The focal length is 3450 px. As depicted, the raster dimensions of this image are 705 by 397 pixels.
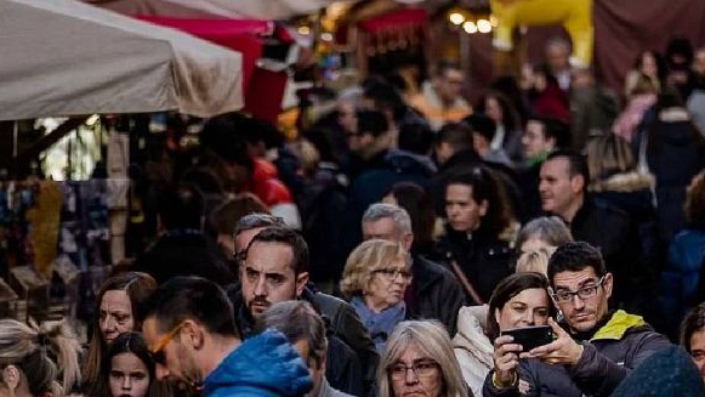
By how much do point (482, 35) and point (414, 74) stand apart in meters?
1.22

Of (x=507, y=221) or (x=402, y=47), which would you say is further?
(x=402, y=47)

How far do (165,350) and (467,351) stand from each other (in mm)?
4609

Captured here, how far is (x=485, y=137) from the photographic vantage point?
85.2 ft

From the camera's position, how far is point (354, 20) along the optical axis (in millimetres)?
34733

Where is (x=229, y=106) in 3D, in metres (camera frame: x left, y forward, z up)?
(0.68, 19.21, 0.51)

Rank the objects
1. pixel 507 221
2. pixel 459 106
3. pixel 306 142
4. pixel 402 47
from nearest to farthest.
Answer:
1. pixel 507 221
2. pixel 306 142
3. pixel 459 106
4. pixel 402 47

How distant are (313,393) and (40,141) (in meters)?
9.99

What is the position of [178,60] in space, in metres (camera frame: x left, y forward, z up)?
(0.87, 17.22, 0.69)

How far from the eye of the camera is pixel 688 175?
25.4 metres

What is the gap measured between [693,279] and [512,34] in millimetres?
19236

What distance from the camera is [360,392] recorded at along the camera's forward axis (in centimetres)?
1323

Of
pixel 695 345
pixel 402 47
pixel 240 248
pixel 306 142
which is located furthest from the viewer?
pixel 402 47

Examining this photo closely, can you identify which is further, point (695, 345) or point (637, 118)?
point (637, 118)

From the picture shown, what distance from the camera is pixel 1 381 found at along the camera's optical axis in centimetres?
1148

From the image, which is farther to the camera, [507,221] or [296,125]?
[296,125]

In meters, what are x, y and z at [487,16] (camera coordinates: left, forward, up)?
(-1.51, 38.79, 2.04)

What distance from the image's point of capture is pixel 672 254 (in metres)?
19.3

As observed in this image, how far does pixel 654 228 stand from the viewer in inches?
819

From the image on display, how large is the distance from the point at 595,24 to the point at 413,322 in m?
24.9

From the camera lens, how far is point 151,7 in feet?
72.0

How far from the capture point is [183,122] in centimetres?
2577

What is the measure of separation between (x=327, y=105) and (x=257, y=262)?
23838 mm
